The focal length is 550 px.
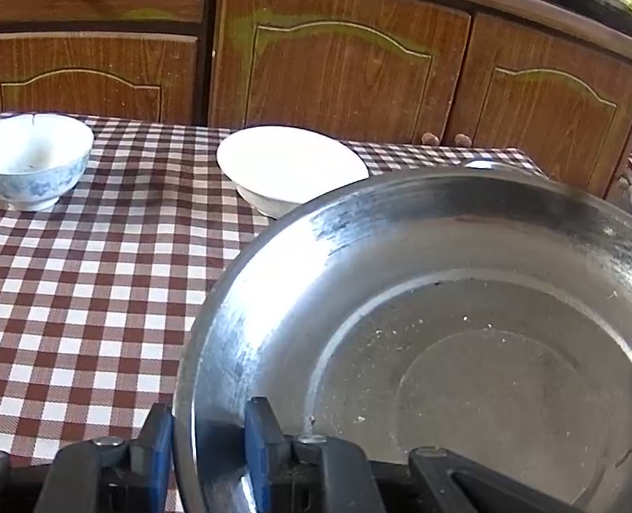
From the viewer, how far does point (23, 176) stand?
420mm

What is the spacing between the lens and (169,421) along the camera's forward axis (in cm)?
12.4

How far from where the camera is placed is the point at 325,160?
0.586 meters

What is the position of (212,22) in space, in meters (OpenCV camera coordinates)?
(-0.142, -0.354, 0.757)

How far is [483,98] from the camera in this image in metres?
0.832

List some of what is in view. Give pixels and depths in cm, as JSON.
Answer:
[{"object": "shallow white bowl", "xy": [292, 166], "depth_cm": 58.9}, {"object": "large round steel basin", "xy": [486, 378], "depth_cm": 19.2}]

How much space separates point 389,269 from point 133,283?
0.932ft

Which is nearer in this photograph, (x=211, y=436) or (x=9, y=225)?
(x=211, y=436)

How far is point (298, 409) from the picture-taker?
17.4 centimetres

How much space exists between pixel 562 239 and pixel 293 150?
1.339 ft

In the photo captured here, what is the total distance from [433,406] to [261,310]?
69 mm

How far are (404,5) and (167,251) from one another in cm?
52.5

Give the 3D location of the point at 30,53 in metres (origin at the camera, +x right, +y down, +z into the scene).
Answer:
(-0.423, -0.323, 0.715)

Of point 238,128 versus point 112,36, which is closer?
point 112,36

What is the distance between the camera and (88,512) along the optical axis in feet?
0.223

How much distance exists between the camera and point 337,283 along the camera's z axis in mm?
204

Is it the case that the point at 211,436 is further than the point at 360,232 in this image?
No

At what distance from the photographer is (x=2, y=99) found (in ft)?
2.444
